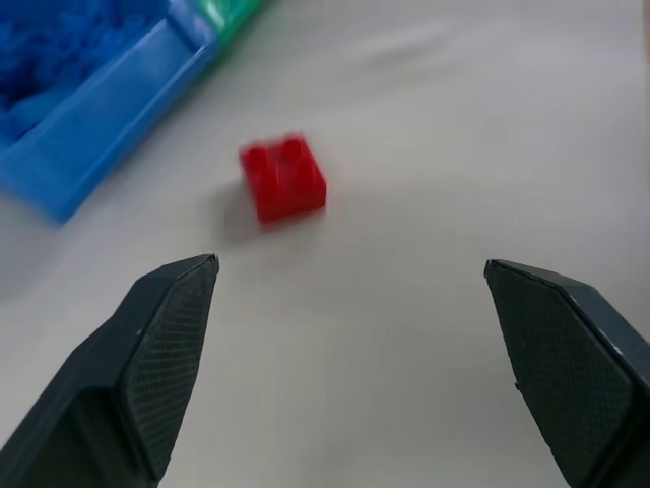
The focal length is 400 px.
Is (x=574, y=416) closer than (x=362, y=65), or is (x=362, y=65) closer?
(x=574, y=416)

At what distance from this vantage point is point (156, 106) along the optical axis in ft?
0.652

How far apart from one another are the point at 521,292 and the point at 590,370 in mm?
22

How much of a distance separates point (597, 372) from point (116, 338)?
7.6cm

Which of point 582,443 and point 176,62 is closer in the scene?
point 582,443

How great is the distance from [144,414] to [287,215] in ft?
0.419

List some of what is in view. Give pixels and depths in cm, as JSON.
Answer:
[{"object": "red block", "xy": [283, 178], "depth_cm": 18.0}]

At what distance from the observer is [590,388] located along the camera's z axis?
6.4 cm

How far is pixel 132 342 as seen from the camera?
61mm

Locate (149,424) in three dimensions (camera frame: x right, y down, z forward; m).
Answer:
(-0.028, 0.028, 0.063)

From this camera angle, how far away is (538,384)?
3.10 inches

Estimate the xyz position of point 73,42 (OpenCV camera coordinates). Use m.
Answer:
(-0.142, -0.116, 0.224)

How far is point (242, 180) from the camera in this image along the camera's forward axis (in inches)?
7.63

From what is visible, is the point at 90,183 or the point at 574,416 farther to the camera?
the point at 90,183

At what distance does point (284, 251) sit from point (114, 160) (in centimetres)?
9.3

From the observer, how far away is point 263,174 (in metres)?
0.181

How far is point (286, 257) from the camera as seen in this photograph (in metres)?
0.171

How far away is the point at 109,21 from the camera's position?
0.737 feet
